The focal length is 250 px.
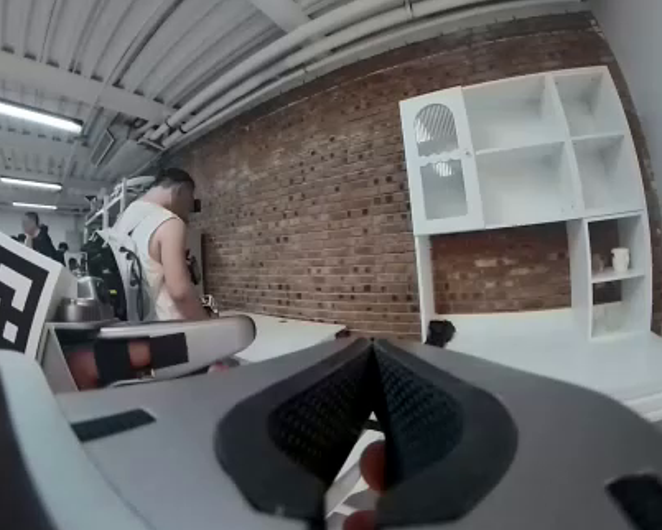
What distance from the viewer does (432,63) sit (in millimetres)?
1137

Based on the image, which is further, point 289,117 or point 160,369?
point 289,117

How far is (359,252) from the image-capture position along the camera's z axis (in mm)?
1537

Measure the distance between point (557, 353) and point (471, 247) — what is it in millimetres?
655

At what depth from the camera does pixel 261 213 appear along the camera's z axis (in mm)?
1966

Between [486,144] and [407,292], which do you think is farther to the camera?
[407,292]

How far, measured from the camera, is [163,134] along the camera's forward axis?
7.774 ft

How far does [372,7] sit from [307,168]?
112.1 centimetres

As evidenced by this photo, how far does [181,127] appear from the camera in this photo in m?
2.159

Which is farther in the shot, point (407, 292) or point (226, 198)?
point (226, 198)

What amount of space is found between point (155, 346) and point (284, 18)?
1995mm

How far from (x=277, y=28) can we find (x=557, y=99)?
197.1 cm

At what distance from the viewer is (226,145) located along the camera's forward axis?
2.185 metres

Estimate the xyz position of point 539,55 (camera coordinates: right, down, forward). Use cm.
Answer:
(116.6, -116.1, 78.4)

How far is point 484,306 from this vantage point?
117.8 cm

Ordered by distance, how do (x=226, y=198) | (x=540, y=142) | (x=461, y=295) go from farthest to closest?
(x=226, y=198), (x=461, y=295), (x=540, y=142)

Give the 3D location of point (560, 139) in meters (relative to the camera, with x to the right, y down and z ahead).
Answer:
(0.911, -0.471, 0.649)

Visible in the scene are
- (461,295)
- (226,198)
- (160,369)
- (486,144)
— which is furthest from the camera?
(226,198)

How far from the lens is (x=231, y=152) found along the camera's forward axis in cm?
214.8

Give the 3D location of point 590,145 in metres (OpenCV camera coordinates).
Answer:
(1.083, -0.458, 0.621)

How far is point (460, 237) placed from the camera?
3.936 feet

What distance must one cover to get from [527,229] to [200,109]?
111.00 inches

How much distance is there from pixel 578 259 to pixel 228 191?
100.45 inches
